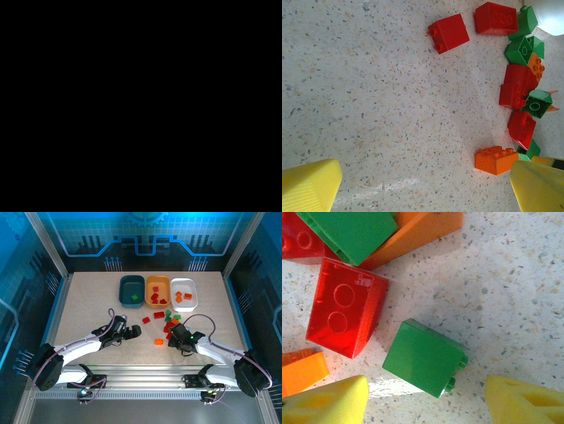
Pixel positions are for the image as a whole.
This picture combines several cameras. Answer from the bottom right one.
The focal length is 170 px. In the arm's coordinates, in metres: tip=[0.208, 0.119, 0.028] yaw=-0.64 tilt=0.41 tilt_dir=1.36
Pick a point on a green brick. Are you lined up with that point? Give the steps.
Green brick: at (422, 363)
Spot straight below the gripper: (427, 379)
Gap right in the image ≈ -0.004 m
Gap up in the image ≈ 0.010 m
Image right, in the arm's axes = (cos(yaw), sin(yaw)) = (cos(-0.64), sin(-0.64)) = (0.802, -0.597)
Image up, in the arm's axes = (-sin(yaw), cos(yaw)) = (0.597, 0.802)
Move = gap right × image right + gap up × image up = -0.004 × (0.802, -0.597) + 0.010 × (0.597, 0.802) = (0.003, 0.010) m
Target = tip + move = (0.208, 0.119) + (0.003, 0.010) = (0.211, 0.129) m
Distance to move = √(0.003² + 0.010²) = 0.010 m
Lined up (within 0.02 m)? 0.010 < 0.02, so yes
